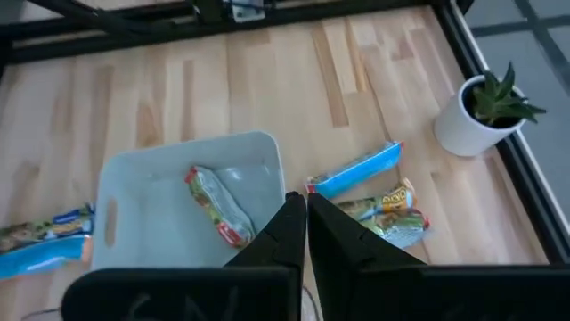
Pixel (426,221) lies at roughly 13.0 in from the camera.
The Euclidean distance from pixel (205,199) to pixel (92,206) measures 6.4 in.
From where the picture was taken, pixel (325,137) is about 15.8 in away.
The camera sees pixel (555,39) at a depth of 58.9 in.
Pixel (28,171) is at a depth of 16.0 in.
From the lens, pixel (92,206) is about 14.9 in away.
